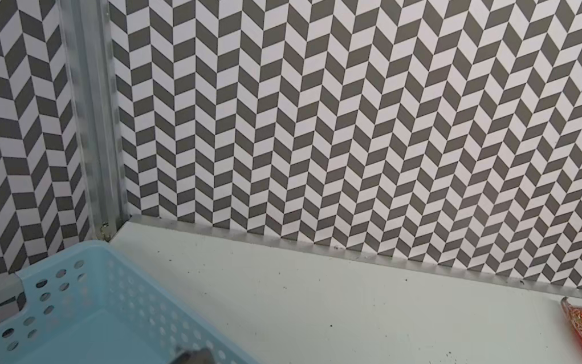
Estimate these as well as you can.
The range from the camera to the spot at pixel (126, 91) is 515 mm.
Of the spot at pixel (163, 294) and the spot at pixel (237, 118), the camera is closer to the spot at pixel (163, 294).
The vector from the spot at pixel (293, 148) to the spot at pixel (157, 132) has a length of 179 mm.
In camera coordinates, the spot at pixel (570, 353) has a depth of 490 mm.
